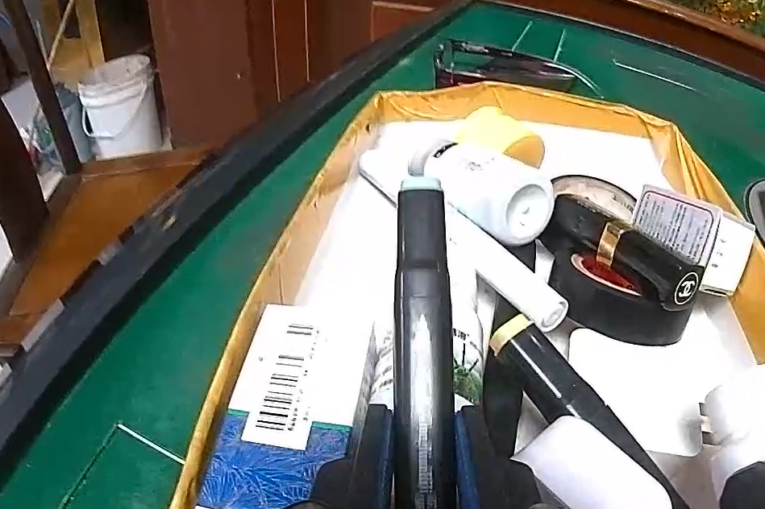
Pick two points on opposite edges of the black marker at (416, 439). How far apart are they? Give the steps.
True size ≈ 1.4 cm
Endpoints: (394, 440), (453, 439)
Apparent size = √((453 - 394)² + (440 - 439)²) = 59 px
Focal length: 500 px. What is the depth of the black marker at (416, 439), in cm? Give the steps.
Depth = focal length × true size / apparent size = 500 × 1.4 / 59 = 11.9 cm
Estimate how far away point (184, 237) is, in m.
0.206
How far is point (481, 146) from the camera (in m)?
0.210
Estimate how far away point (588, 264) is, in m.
0.175
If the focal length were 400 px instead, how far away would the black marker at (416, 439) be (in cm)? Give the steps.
Depth = focal length × true size / apparent size = 400 × 1.4 / 59 = 9.5 cm
